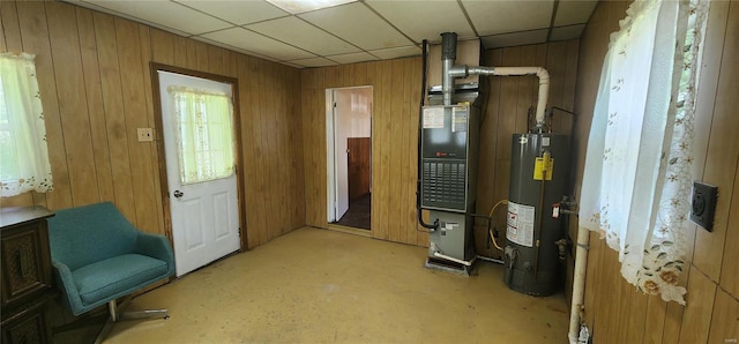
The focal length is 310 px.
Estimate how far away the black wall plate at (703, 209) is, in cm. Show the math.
Opposite edges: (706, 183), (702, 227)
Actual size ≈ 10.8 cm
Size in pixels = √((706 - 702)² + (227 - 183)²) = 44 px
Depth = focal length · actual size / size in pixels = 310 · 10.8 / 44 = 76.1 cm
